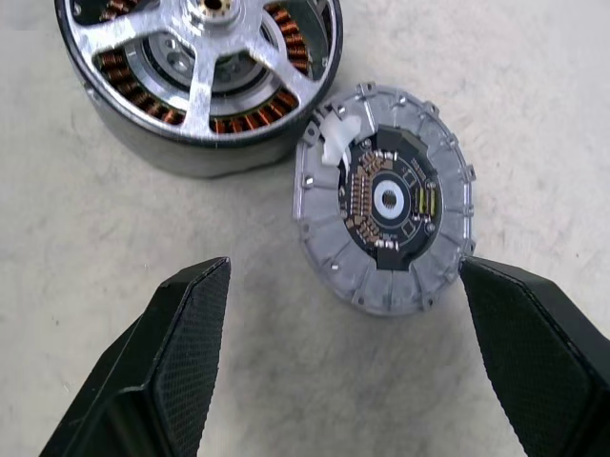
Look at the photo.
Between the round motor housing at [161, 142] and the lid at [386, 200], the lens is nearest to the round motor housing.
Between the surface at [22, 299] and the surface at [551, 428], the lens is nearest to the surface at [551, 428].
Between the surface at [433, 219] and the surface at [260, 65], the lens is nearest to the surface at [260, 65].
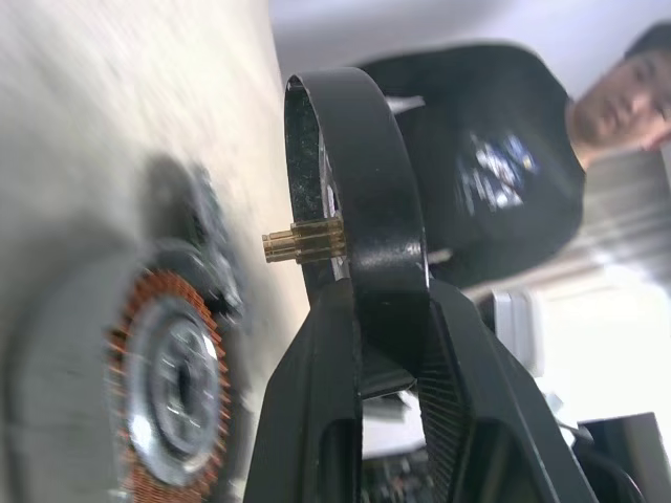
Between the surface at [464, 157] and the surface at [3, 230], the lens is nearest to the surface at [3, 230].
Between the dark shirt at [494, 168] and the rotor at [352, 158], the lens is nearest to the rotor.
Between the surface at [73, 226] and the surface at [340, 347], the lens is nearest to the surface at [340, 347].
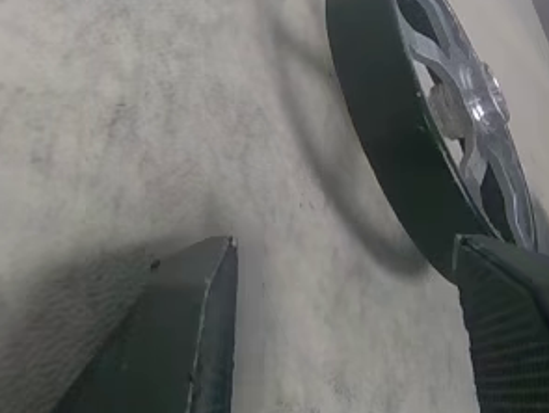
Between the surface at [518, 172] and the rotor at [432, 119], the lens is nearest to the rotor at [432, 119].
Between the surface at [71, 333] and the surface at [155, 151], the lens is nearest to the surface at [71, 333].
Between the surface at [56, 119] and the surface at [376, 276], the lens is nearest to the surface at [56, 119].
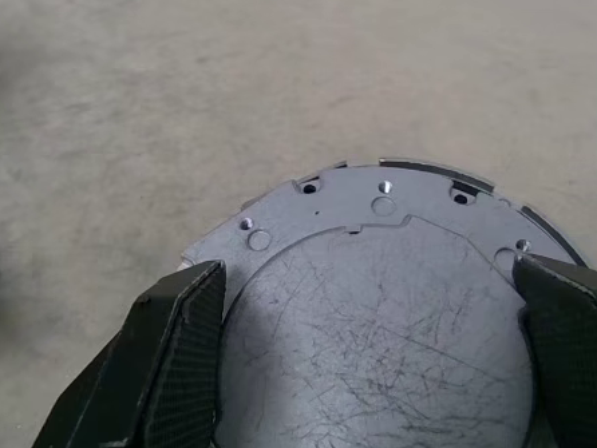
Between the lid at [387, 339] and the surface at [392, 84], the lens is nearest to the lid at [387, 339].
Between the surface at [391, 433] and the surface at [253, 84], the lens is nearest to the surface at [391, 433].
Between the surface at [125, 387] and the surface at [475, 371], the lens is nearest to the surface at [125, 387].
